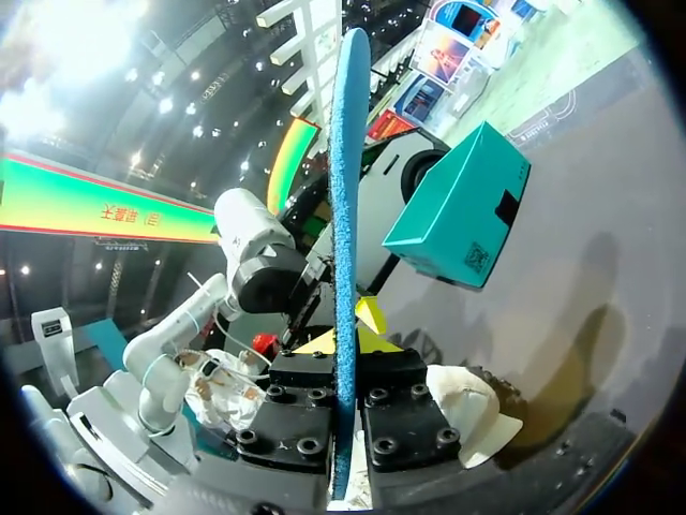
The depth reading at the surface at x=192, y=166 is 4.83 m.
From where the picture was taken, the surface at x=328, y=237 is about 2.61 m away.
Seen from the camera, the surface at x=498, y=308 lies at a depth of 0.27 m.
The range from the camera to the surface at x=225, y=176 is 5.97 m.
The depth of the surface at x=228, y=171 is 5.97 m.
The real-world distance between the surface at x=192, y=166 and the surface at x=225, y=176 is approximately 1.24 m.
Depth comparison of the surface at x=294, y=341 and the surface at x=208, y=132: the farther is the surface at x=208, y=132.
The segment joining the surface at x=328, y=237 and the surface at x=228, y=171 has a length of 5.26 m.
